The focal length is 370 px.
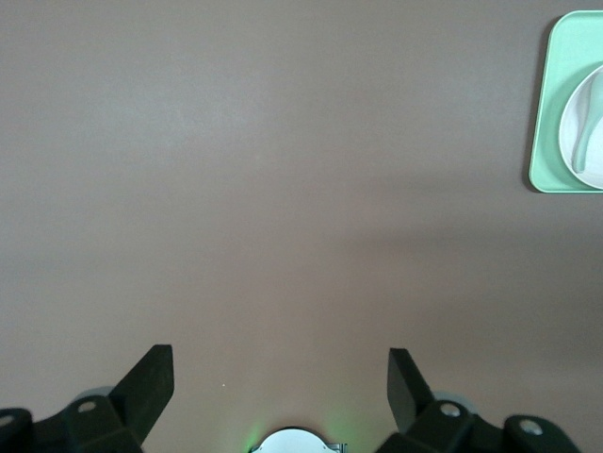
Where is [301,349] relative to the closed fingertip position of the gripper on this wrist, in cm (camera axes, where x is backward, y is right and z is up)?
(-50.7, 0.6, -15.7)

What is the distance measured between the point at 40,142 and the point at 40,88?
85mm

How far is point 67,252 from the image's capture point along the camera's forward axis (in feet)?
2.08

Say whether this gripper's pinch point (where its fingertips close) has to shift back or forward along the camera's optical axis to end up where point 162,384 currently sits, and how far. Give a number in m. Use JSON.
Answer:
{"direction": "back", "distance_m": 0.022}

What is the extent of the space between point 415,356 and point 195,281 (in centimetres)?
42.2

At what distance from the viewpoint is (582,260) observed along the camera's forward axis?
62.6cm

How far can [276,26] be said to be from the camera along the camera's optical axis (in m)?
0.55

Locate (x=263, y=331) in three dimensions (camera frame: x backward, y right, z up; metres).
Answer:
(-0.664, -0.075, -0.184)

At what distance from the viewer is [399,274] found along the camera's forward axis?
636 millimetres

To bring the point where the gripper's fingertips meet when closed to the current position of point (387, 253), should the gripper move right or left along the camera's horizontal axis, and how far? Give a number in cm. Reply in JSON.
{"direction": "right", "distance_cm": 15.3}

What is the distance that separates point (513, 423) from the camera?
101 mm

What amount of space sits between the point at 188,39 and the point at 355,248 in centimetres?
42.3

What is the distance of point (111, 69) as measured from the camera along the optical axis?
0.56 m

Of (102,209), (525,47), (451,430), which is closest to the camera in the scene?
(451,430)

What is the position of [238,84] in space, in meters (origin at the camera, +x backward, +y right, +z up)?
(-0.568, -0.102, 0.228)

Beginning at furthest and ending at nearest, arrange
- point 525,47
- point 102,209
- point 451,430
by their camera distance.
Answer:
point 102,209 > point 525,47 > point 451,430

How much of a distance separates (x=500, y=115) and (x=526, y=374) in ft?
1.55

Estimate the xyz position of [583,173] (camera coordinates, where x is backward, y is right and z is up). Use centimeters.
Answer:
(-58.1, 44.8, 9.2)

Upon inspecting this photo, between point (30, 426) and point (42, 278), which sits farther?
point (42, 278)

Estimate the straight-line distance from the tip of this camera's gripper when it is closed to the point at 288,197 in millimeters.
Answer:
459

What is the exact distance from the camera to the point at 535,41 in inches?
21.63

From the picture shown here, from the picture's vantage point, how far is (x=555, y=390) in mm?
684

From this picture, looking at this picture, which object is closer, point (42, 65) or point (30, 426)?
point (30, 426)

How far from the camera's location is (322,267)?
63.4 centimetres

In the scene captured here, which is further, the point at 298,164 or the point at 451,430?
the point at 298,164

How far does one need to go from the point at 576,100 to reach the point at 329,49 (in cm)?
38.9

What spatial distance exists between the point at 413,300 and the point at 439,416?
569 millimetres
